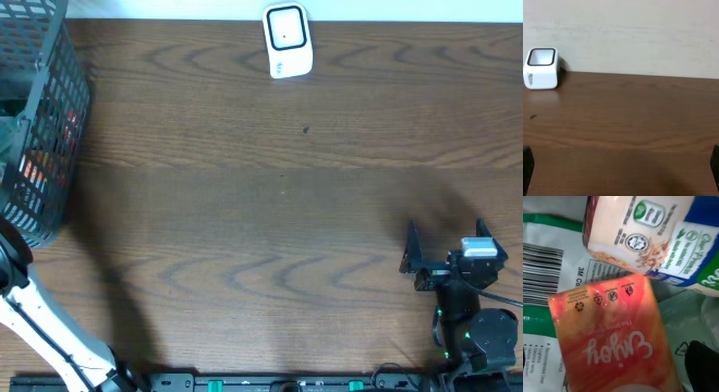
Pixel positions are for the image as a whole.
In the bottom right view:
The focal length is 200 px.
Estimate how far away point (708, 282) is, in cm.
7.0
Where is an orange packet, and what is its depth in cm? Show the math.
Location: (611, 337)
Edge pixels: (562, 355), (664, 330)
Size in the image = √((664 - 562)² + (355 - 330)²) = 105 px
Actual size ≈ 4.9 cm
Depth = focal length × actual size / size in the image = 200 × 4.9 / 105 = 9.3 cm
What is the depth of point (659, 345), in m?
0.093
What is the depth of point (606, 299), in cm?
9.4
